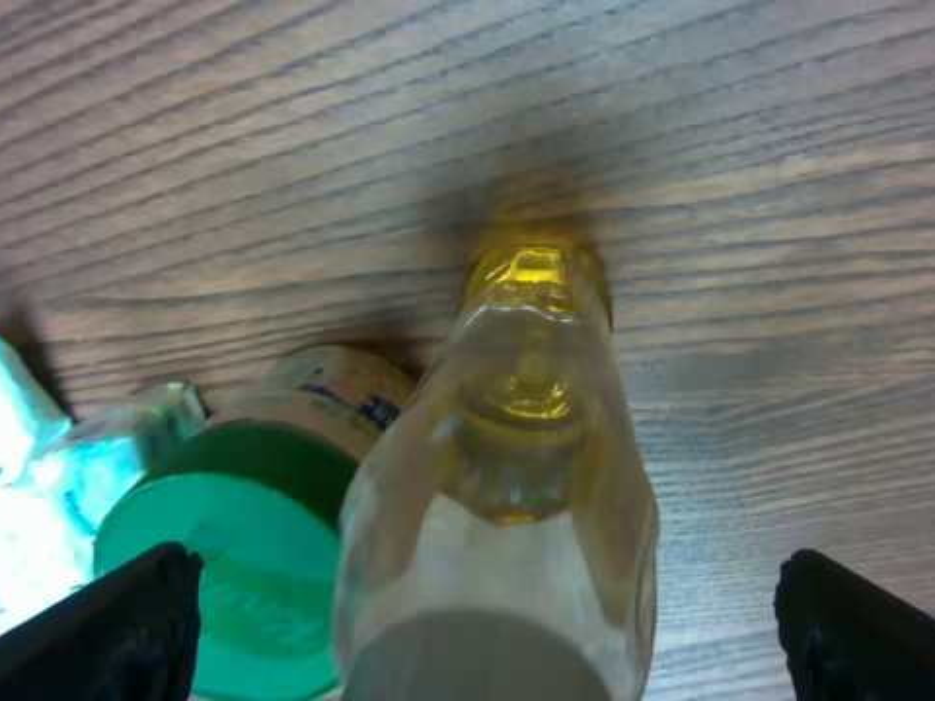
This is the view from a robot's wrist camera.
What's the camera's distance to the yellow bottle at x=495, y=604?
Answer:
64 millimetres
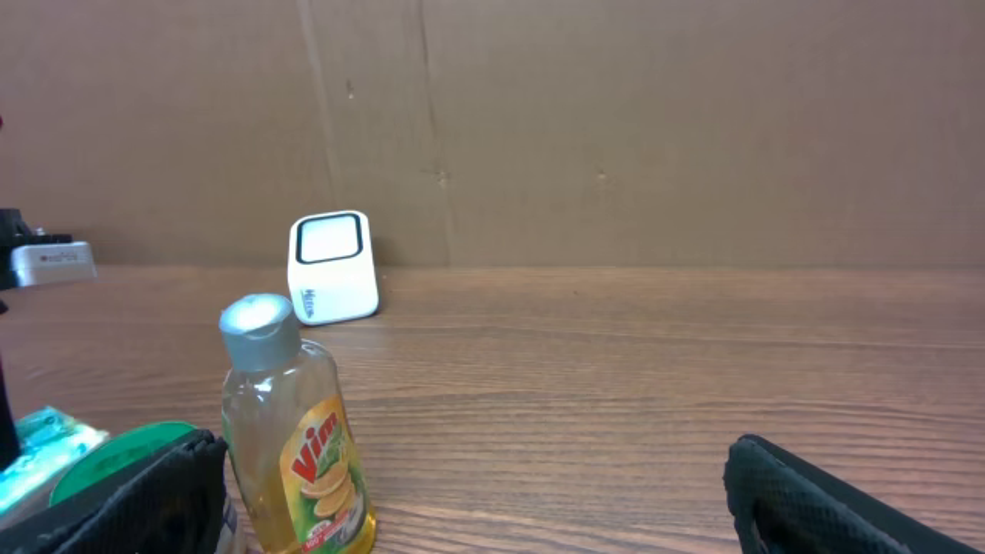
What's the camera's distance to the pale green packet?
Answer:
283 millimetres
